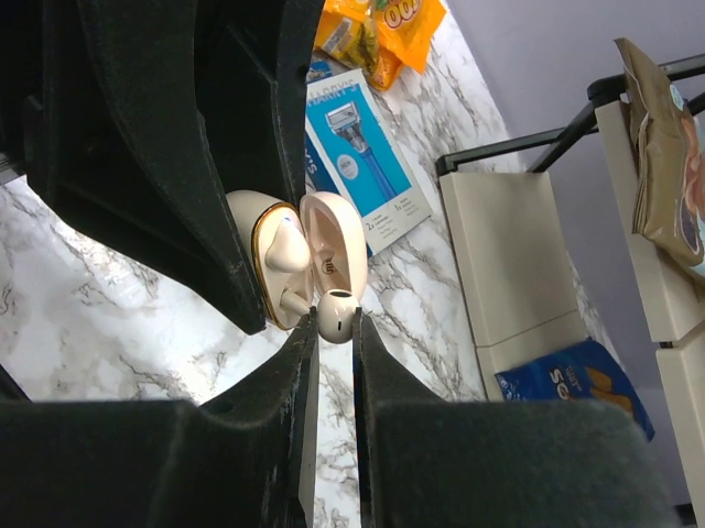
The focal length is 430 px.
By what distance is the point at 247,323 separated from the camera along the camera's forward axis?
154mm

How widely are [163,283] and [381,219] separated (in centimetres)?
23.0

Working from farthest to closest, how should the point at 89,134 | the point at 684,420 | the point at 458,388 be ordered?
the point at 458,388 → the point at 684,420 → the point at 89,134

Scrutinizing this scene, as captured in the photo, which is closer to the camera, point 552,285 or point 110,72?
point 110,72

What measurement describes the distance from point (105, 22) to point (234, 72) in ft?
0.195

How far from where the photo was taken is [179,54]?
3.43 inches

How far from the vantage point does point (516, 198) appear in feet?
2.103

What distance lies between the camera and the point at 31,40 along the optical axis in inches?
3.85

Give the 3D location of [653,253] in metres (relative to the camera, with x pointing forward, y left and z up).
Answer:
(0.389, -0.271, 0.012)

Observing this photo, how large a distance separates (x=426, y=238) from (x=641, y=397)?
564 mm

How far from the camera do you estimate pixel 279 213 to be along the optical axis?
0.453 ft

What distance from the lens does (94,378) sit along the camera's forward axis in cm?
32.4

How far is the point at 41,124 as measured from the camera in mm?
102

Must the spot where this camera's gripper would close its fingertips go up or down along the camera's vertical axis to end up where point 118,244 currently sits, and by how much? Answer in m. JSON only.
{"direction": "up", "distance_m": 0.027}

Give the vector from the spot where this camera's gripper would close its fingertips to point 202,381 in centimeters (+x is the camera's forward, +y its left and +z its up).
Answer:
(22.0, 12.5, -7.9)

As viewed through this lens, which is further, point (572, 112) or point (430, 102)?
point (572, 112)

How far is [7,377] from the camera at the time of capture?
296mm

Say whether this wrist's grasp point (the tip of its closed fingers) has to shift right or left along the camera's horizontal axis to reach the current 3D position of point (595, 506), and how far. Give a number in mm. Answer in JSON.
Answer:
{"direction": "right", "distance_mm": 23}

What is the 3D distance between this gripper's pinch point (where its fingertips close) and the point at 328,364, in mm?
305

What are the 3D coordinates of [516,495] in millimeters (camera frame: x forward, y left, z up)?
(30, -11, -16)

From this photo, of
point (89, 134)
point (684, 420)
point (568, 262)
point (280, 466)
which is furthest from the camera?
point (568, 262)

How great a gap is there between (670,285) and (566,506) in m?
0.461

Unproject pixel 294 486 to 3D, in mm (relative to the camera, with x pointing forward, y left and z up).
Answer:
(82, 12, -42)

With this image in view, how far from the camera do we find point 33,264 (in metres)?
0.314

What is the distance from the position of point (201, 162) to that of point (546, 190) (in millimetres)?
687

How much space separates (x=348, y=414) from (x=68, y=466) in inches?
17.21

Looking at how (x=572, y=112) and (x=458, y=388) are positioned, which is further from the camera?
(x=572, y=112)
